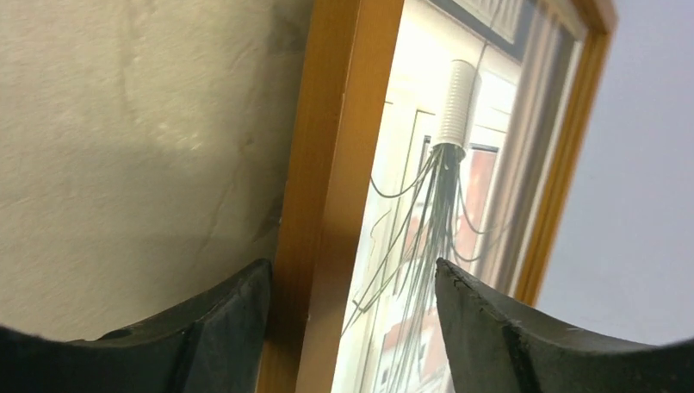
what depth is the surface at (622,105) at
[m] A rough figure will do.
I'd estimate 0.40 metres.
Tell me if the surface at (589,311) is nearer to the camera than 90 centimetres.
yes
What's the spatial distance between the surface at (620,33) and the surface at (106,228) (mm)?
Around 510 millimetres, point to point.
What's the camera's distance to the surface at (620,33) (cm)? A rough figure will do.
Depth: 40 centimetres.
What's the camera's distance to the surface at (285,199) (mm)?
123 millimetres.
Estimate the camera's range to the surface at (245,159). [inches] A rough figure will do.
5 inches from the camera.
